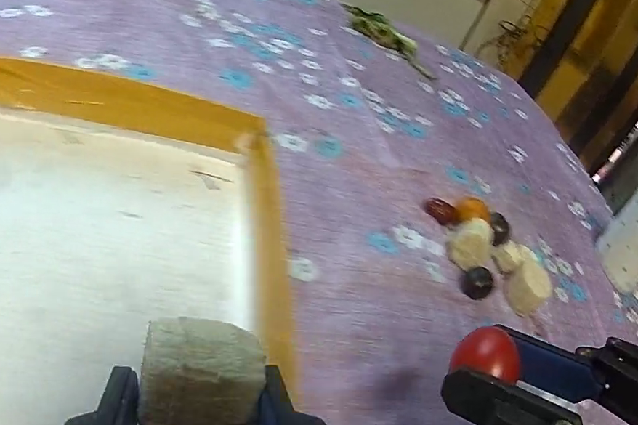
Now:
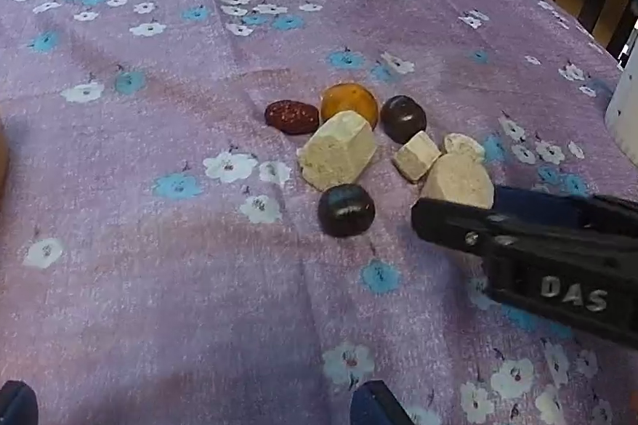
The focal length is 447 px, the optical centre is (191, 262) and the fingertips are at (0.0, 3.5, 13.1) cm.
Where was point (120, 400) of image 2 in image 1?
[379, 383]
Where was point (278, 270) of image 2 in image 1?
[445, 314]
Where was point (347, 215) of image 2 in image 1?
[481, 286]
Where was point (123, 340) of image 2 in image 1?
[372, 344]
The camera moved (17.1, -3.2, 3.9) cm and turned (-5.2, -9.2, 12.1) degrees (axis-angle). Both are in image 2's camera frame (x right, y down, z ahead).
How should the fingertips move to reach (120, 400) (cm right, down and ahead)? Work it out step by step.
Same point in image 1: (379, 383)
Lens distortion: too large to triangulate
Depth by eye ~ 16.3 cm
Right of the camera ~ -2.7 cm
Down from the camera ~ 5.3 cm
Offset = (right, down, depth) - fingertips = (-2.7, 5.3, 16.3) - (0.0, 3.5, 13.1) = (-2.7, 1.8, 3.2) cm
Would the fingertips close on that exact spot? no
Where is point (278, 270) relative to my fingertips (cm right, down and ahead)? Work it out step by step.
Same point in image 1: (445, 314)
Lens distortion: too large to triangulate
Depth by eye ~ 19.0 cm
Right of the camera = (x - centre x) * depth / focal length = (278 - 191) * 19.0 / 447 = 3.7 cm
Down from the camera = (y - centre y) * depth / focal length = (270 - 262) * 19.0 / 447 = 0.3 cm
Offset = (right, down, depth) - fingertips = (3.7, 0.3, 19.0) - (0.0, 3.5, 13.1) = (3.7, -3.2, 5.9) cm
Would the fingertips close on that exact spot? no
